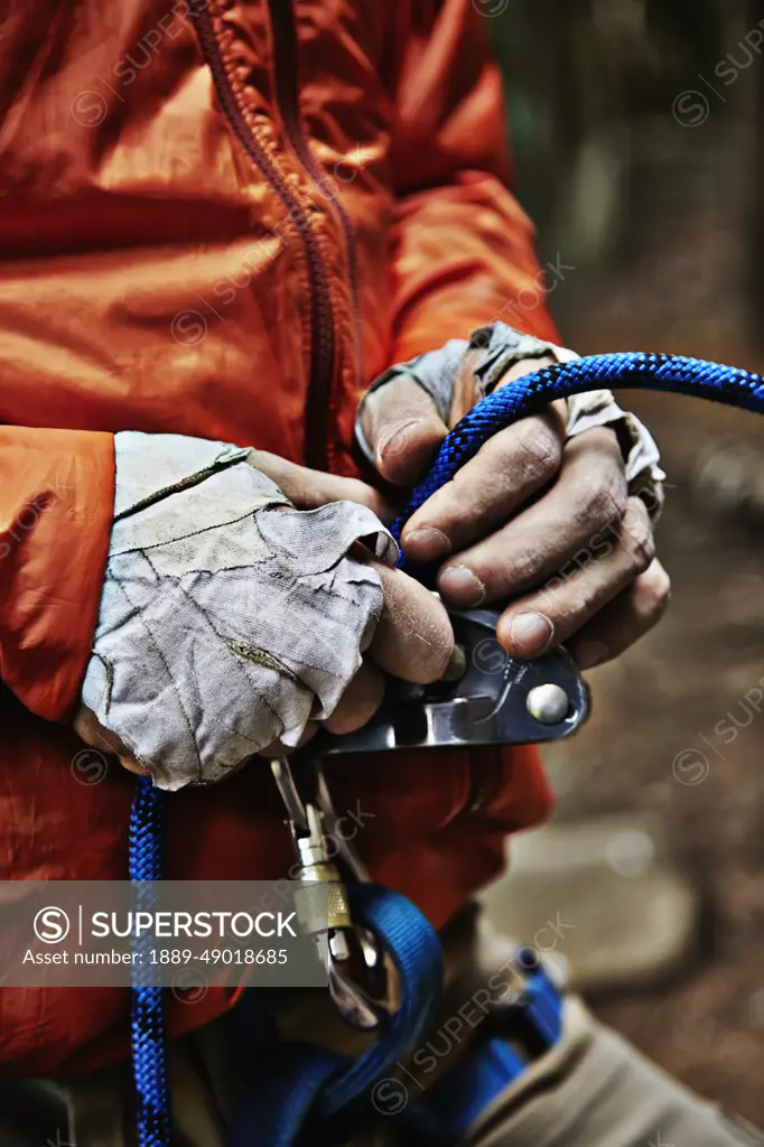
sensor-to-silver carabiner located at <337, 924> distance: 17.6 in
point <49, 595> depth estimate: 16.2 in
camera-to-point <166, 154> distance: 18.1 in
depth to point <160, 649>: 16.4 in
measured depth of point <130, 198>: 17.9 in
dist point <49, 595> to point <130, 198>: 5.0 in
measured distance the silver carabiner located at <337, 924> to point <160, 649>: 3.9 in
